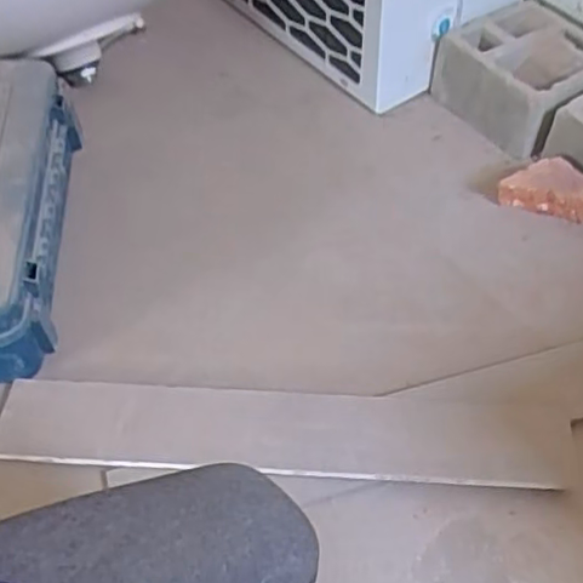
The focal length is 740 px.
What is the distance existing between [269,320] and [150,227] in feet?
0.839

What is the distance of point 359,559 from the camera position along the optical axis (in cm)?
69.8

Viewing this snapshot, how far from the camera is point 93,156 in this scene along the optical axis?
101.2 centimetres

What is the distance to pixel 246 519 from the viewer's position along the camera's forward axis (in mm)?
431

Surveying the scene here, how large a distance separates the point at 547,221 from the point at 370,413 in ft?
1.388

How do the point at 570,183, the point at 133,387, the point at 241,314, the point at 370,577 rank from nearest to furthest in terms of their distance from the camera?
the point at 370,577 < the point at 133,387 < the point at 241,314 < the point at 570,183

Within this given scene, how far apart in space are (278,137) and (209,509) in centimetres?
76.1

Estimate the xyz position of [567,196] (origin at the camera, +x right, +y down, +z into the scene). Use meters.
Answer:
(0.371, -0.126, 0.988)

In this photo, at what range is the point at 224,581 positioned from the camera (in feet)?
1.362

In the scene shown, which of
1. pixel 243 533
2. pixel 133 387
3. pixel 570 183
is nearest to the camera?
pixel 243 533

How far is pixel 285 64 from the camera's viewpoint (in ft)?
3.972

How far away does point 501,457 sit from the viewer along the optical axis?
0.733 m

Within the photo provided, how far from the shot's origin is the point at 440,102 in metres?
1.152

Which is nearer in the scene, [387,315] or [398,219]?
[387,315]

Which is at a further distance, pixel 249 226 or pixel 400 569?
pixel 249 226

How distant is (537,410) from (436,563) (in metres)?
0.212

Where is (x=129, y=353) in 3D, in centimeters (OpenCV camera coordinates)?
(-18.1, 7.1, 84.7)

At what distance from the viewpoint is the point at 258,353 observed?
83.7 cm

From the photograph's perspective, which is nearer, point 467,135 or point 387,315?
point 387,315

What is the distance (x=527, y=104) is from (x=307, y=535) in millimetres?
809

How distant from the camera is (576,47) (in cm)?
112.5

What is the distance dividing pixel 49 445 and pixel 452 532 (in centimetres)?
41.6

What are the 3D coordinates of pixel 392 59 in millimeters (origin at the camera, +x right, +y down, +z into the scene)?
(153, -340, 1148)
